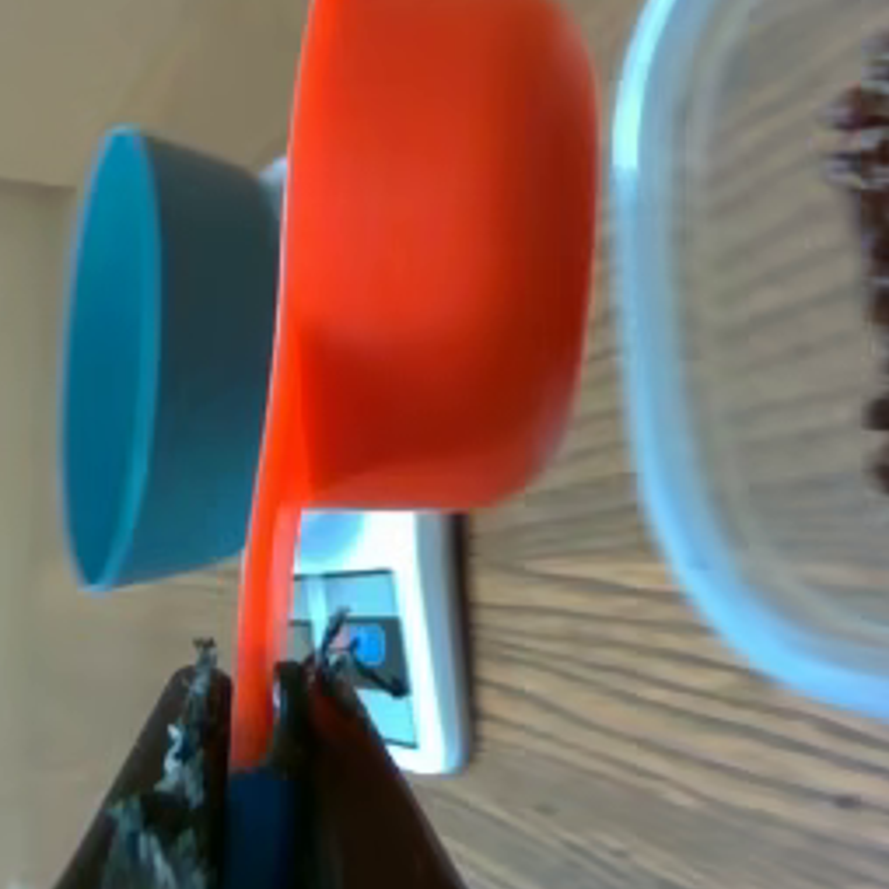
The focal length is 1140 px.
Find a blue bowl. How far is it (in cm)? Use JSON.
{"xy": [173, 278], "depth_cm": 34.1}
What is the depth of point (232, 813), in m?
0.069
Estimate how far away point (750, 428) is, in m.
0.251
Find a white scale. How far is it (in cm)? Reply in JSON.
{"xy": [376, 558], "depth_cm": 37.1}
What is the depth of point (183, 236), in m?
0.349
